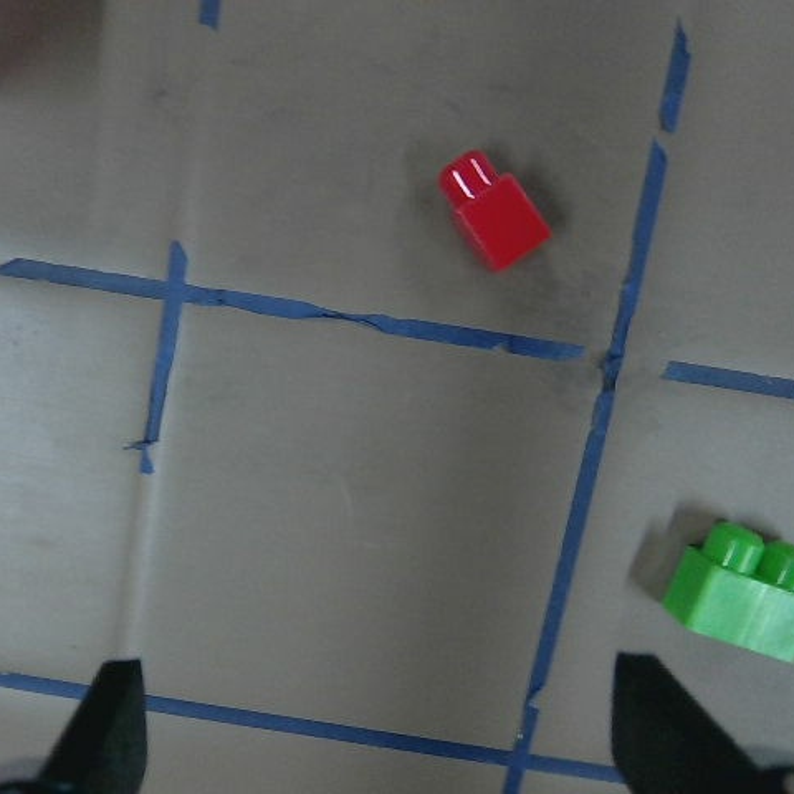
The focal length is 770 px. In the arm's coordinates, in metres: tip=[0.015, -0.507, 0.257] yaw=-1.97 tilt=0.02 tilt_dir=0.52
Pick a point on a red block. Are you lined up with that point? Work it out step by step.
Red block: at (497, 209)
Spot straight below the gripper: (348, 453)
Error right in the picture ≈ 0.073 m
Error up in the picture ≈ 0.125 m
Picture right, in the arm's axes = (cos(yaw), sin(yaw)) = (cos(-1.97), sin(-1.97)) = (-0.389, -0.921)
Picture up, in the arm's axes = (-sin(yaw), cos(yaw)) = (0.921, -0.389)
Move = error right * picture right + error up * picture up = 0.073 * (-0.389, -0.921) + 0.125 * (0.921, -0.389) = (0.087, -0.116) m
New position = tip + move = (0.015, -0.507) + (0.087, -0.116) = (0.102, -0.623) m
Length of the move = sqrt(0.087^2 + (-0.116)^2) = 0.145 m
Lined up (within 0.02 m)? 0.145 >= 0.02, so no
